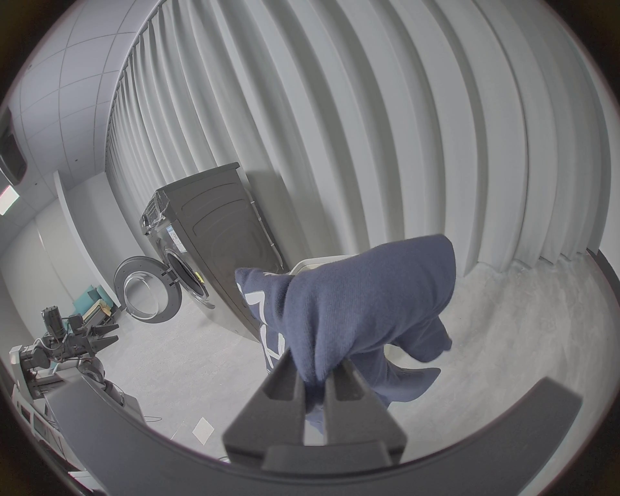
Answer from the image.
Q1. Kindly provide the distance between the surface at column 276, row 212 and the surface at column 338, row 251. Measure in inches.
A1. 17.0

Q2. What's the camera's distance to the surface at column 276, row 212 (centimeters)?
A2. 95.8

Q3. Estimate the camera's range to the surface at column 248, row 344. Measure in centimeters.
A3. 82.4

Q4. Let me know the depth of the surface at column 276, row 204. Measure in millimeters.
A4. 942

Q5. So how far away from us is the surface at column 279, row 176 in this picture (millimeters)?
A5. 871

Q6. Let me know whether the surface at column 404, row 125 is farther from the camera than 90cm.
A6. no

